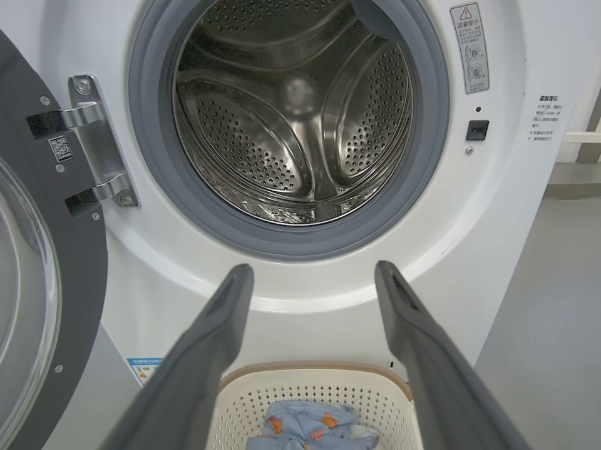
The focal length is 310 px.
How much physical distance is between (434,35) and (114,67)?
0.977ft

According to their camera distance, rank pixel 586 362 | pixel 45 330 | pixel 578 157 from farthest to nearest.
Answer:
pixel 578 157 > pixel 586 362 > pixel 45 330

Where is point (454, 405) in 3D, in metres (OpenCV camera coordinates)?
(0.032, 0.038, 0.064)

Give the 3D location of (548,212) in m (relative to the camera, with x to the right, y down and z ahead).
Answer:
(0.913, -0.046, 1.074)

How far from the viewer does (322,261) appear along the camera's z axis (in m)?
0.42

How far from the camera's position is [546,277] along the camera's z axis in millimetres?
778

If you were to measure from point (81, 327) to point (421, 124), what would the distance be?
39.7 centimetres

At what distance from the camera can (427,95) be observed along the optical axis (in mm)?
304

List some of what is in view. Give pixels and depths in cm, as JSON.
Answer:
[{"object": "metal hinge", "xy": [94, 146], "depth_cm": 31.0}, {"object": "light blue clothes", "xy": [307, 427], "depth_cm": 44.9}, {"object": "cream basket", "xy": [310, 390], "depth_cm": 48.0}, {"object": "white washing machine", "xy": [504, 207], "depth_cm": 35.6}]

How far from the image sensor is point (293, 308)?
1.454 feet

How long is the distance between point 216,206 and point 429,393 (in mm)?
351

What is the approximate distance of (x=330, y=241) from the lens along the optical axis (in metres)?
0.41

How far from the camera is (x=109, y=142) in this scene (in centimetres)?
31.7

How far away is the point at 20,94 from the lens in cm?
23.5

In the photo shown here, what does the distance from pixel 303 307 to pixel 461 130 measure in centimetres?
30.2

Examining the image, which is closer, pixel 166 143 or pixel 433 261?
pixel 166 143

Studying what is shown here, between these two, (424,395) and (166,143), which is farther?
(166,143)

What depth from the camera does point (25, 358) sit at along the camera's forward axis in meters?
0.26
